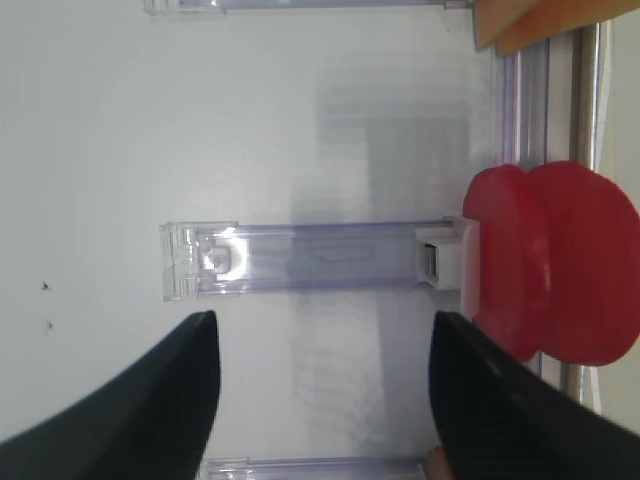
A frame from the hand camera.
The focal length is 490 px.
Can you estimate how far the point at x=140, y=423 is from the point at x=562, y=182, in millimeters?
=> 176
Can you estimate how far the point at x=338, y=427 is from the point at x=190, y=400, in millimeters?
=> 181
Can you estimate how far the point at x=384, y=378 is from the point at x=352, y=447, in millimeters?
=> 41
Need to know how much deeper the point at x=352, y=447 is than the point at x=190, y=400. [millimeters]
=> 162
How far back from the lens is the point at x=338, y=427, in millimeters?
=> 259
